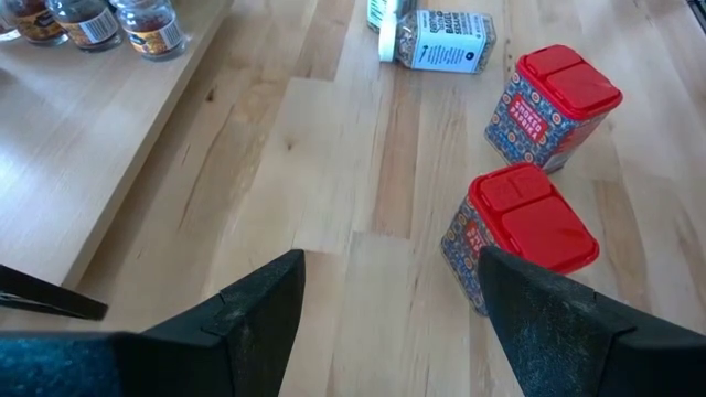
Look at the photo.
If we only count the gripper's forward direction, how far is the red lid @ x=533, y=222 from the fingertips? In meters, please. 0.079 m.
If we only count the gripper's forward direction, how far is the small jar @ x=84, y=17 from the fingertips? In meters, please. 0.221 m.
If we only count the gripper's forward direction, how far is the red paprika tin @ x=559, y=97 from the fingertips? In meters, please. 0.155 m.
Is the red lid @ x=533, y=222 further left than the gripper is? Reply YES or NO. NO.
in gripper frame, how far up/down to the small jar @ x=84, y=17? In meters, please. 0.098 m up.
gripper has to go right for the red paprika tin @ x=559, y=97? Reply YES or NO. YES.
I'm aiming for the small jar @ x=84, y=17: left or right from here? Left.
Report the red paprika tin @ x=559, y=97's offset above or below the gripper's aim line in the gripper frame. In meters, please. 0.040 m up.
